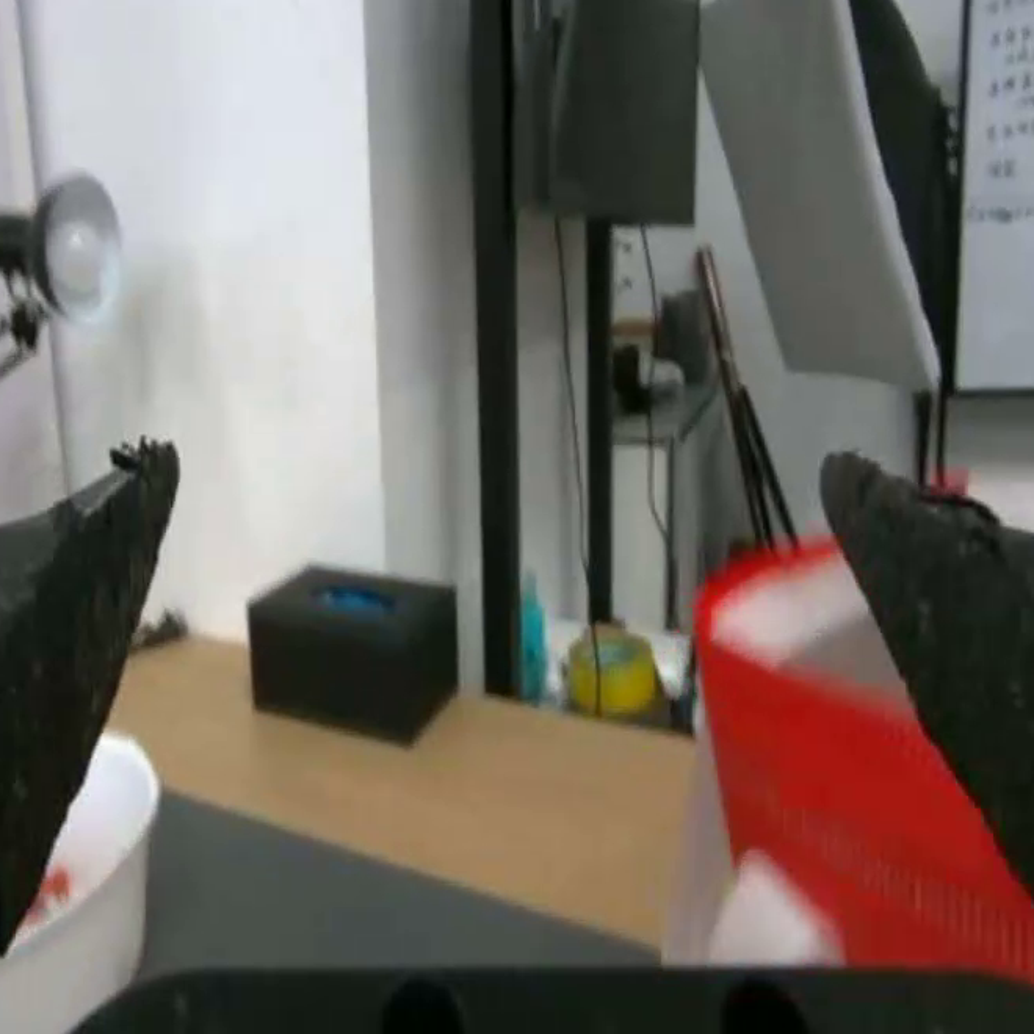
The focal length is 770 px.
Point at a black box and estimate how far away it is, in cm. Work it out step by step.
Position in the image: (353, 652)
Edges: (249, 638), (457, 670)
Span in the image = sqrt((457 - 249)^2 + (670 - 638)^2) = 210 px
True span ≈ 22.9 cm
Distance = focal length * true span / span in the image = 770 * 22.9 / 210 = 84.0 cm
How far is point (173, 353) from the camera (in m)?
1.003
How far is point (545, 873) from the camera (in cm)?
60.7
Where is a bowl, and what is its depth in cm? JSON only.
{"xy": [77, 950], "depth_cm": 45.7}
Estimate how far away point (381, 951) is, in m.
0.540
